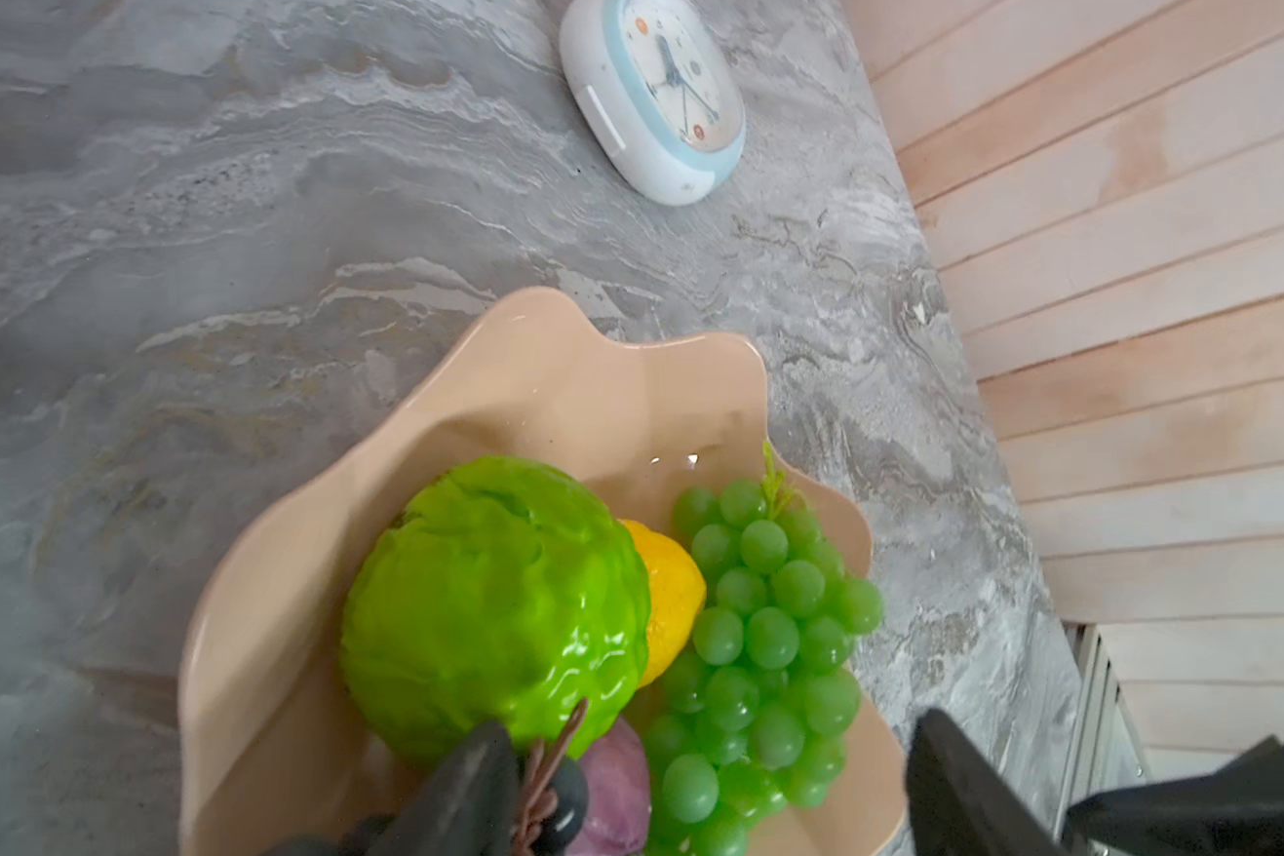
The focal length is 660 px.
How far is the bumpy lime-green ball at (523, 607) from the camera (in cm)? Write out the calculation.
Actual span: about 7.5 cm
Edges: (340, 622), (652, 598)
Span in the image = sqrt((652 - 340)^2 + (622 - 598)^2) = 313 px
Depth = focal length * actual span / span in the image = 660 * 7.5 / 313 = 15.8 cm
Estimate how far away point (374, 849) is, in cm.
7.0
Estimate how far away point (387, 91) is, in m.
0.245
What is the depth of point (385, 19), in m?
0.252
